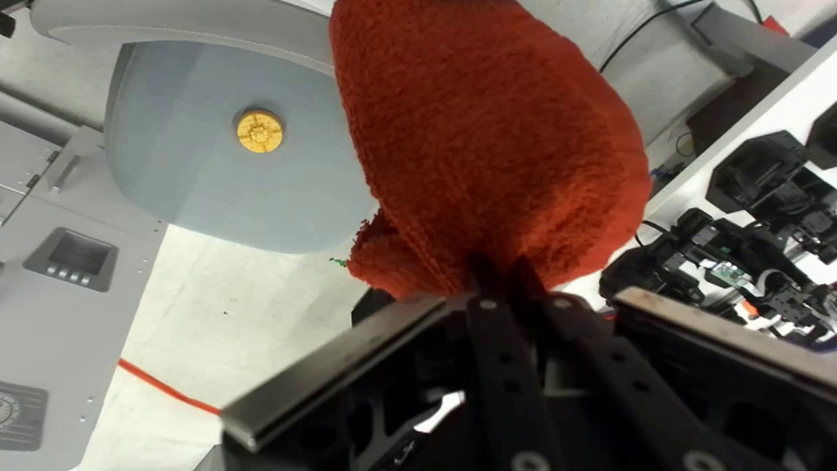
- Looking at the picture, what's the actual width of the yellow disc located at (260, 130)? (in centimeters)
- 7.6 centimeters
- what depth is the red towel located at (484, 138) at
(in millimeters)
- 174 millimeters
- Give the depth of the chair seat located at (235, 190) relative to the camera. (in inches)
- 34.2 inches
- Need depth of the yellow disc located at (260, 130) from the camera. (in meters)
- 0.793 meters
